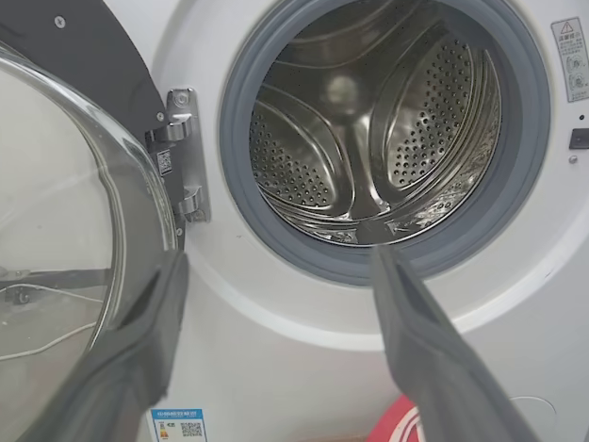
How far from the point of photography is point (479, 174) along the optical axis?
0.54 metres

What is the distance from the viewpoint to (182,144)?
1.489ft

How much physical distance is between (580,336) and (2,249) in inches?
24.27

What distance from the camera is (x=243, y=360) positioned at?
56.6 centimetres

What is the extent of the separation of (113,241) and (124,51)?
0.15m

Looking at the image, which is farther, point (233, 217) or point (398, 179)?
point (398, 179)

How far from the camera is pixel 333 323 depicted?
565 millimetres

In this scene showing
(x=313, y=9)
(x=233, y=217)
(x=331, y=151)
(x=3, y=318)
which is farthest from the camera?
(x=331, y=151)

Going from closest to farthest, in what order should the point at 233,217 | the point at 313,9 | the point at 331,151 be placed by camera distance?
the point at 313,9
the point at 233,217
the point at 331,151

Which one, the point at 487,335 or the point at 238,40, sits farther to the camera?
the point at 487,335

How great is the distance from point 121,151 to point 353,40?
581 mm

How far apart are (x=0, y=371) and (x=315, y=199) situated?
66.0 cm

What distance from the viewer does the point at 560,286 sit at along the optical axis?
0.53 m

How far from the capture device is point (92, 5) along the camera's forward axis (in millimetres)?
333

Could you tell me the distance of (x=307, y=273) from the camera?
1.782 ft

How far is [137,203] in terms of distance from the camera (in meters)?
0.34

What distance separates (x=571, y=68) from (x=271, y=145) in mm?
519

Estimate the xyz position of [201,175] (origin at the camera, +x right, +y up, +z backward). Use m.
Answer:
(-0.100, 0.048, -0.493)

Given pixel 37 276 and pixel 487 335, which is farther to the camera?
pixel 487 335

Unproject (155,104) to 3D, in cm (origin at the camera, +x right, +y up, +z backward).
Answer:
(-12.2, 10.3, -40.7)

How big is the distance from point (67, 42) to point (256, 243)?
0.28 m

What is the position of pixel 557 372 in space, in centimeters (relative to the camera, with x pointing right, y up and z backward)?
(33.9, -19.7, -58.1)

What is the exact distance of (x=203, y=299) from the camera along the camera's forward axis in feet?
1.75
